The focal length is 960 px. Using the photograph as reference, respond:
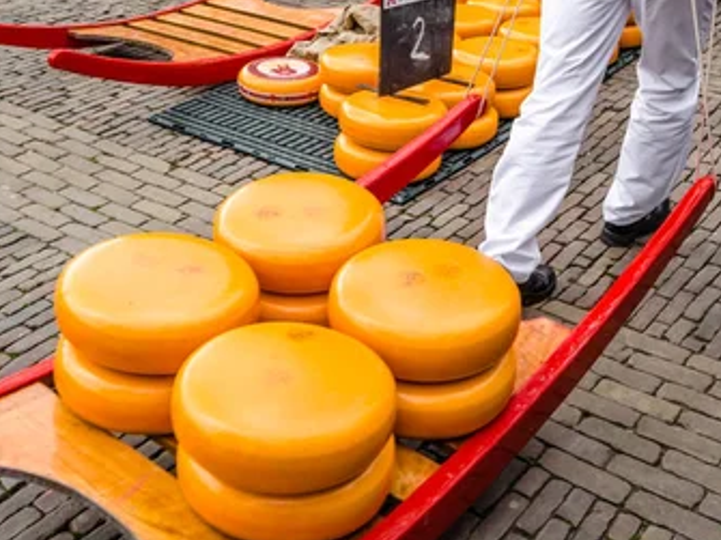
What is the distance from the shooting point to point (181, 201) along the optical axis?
14.3ft

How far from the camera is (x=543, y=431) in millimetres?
3058

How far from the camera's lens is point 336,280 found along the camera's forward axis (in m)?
2.52

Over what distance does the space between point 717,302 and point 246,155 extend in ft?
7.78

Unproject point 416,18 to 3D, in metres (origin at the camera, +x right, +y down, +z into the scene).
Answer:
(0.26, -1.17, 4.37)

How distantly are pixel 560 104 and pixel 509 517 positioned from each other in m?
1.44

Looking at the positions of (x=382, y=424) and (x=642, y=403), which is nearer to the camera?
(x=382, y=424)

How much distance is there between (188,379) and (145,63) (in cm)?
341

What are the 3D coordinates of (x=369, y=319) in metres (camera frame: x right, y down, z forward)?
(0.02, 0.12, 2.37)

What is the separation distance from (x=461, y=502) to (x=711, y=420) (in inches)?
44.9

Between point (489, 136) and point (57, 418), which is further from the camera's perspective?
point (489, 136)

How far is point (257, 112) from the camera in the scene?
527 cm

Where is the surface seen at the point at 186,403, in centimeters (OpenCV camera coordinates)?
(-37, 29, 210)

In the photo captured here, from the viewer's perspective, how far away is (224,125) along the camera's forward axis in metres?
5.09

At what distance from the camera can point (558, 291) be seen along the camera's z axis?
12.2 ft

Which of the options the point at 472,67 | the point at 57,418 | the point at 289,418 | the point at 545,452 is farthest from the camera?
the point at 472,67

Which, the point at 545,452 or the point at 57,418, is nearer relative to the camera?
the point at 57,418

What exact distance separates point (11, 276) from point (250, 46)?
2488 millimetres

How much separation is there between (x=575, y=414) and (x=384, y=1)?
2.05m

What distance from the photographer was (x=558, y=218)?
4.27 m

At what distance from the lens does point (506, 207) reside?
343 centimetres

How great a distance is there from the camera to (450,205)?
172 inches

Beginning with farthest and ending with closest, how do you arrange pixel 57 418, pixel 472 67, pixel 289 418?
pixel 472 67 → pixel 57 418 → pixel 289 418
